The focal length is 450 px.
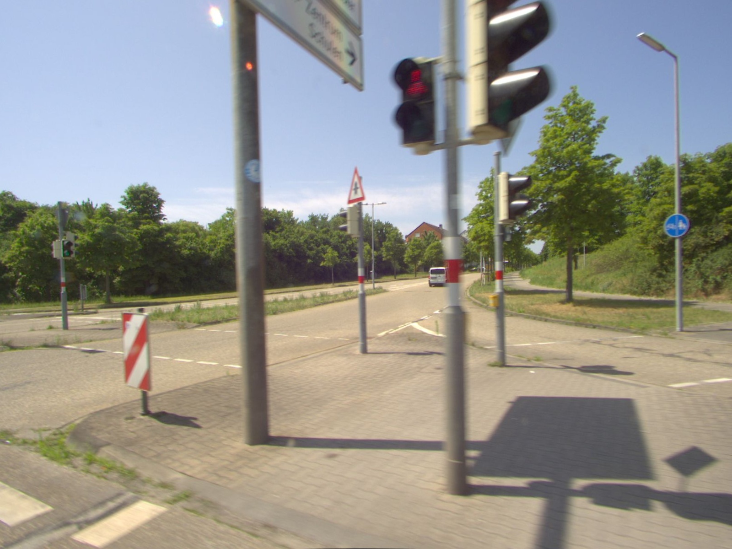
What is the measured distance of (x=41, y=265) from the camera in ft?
120

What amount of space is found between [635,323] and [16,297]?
144 feet

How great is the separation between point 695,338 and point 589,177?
36.4 feet

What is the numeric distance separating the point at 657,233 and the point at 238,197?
86.1 feet

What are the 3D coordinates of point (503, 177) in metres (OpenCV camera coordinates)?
(2.26, -1.53, 7.43)

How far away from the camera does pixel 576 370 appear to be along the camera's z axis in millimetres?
7544

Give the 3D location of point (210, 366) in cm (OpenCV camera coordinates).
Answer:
(-279, 159, 799)

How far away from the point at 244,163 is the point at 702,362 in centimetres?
887

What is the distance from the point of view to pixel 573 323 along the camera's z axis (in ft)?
49.0

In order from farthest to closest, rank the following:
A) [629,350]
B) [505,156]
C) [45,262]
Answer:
[45,262] → [629,350] → [505,156]

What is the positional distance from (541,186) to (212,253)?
133ft

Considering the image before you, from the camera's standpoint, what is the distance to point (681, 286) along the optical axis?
2185 cm

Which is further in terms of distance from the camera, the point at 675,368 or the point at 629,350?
the point at 629,350

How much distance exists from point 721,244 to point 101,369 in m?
28.0

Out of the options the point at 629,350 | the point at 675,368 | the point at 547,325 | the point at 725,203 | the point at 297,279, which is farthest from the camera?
the point at 297,279

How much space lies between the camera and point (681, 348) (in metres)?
10.0

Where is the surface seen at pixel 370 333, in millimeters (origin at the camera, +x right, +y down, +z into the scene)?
(122, 1648, 13086)

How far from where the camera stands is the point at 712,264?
20974 mm

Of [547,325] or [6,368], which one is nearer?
[6,368]

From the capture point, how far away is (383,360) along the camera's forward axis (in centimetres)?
838

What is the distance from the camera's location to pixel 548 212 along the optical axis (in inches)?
812

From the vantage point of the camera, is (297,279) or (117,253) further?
(297,279)

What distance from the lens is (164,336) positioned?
12414 millimetres
